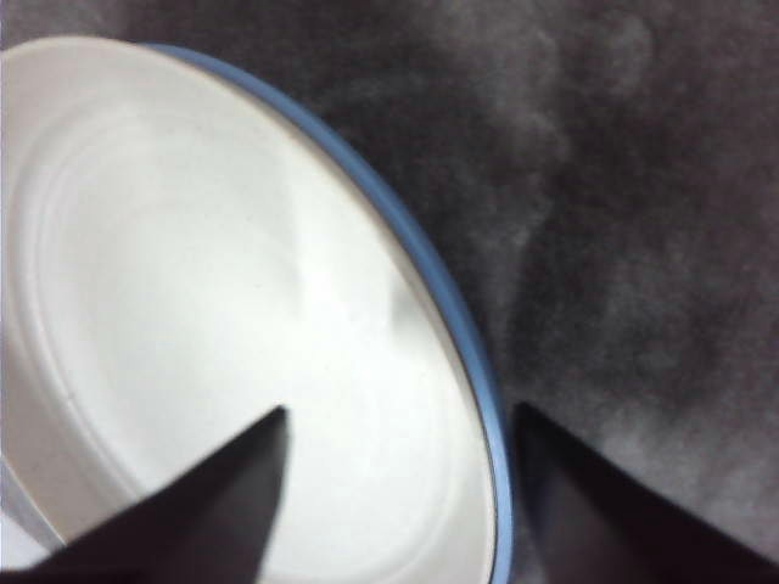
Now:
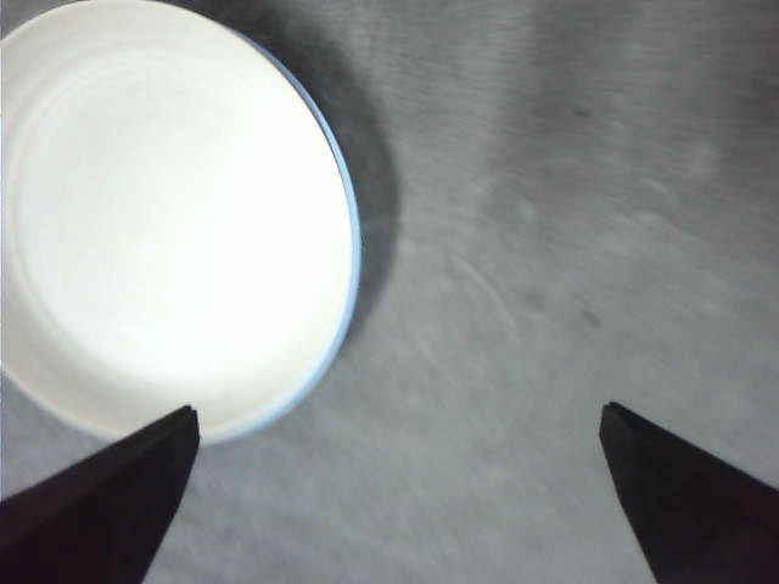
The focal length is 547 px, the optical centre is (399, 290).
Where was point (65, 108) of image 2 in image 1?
out of view
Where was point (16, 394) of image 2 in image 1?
out of view
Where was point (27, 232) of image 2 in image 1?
out of view
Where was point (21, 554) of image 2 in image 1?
on the gripper
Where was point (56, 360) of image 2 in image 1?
out of view
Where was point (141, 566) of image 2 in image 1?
on the gripper
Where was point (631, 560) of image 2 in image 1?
out of view
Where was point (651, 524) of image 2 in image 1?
on the gripper
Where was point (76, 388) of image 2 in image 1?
out of view
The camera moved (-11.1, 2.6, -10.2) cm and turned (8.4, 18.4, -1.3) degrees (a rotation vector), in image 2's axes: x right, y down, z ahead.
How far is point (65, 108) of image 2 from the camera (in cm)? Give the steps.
Match in image 1: out of view, so can't triangulate
Depth by eye ~ 26.9 cm
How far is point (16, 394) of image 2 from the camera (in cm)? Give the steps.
Match in image 1: out of view, so can't triangulate
Depth by eye ~ 33.0 cm
